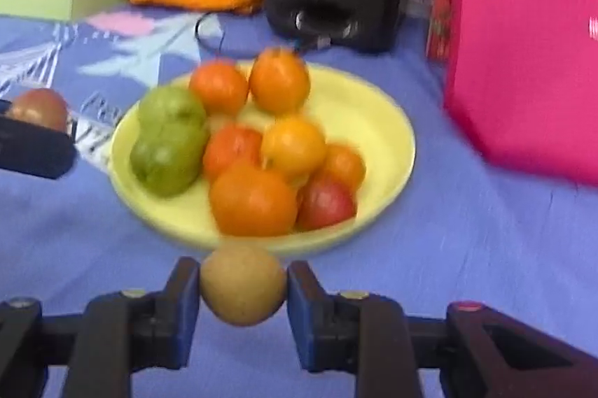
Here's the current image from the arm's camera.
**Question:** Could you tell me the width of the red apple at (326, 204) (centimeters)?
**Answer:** 2.8 centimeters

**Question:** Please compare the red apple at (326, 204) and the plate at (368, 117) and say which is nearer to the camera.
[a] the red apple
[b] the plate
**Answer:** [a] the red apple

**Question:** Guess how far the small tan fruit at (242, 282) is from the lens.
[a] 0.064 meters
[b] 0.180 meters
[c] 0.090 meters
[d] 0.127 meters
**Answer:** [d] 0.127 meters

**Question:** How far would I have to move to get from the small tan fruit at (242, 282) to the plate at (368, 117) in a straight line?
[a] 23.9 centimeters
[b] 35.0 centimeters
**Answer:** [a] 23.9 centimeters

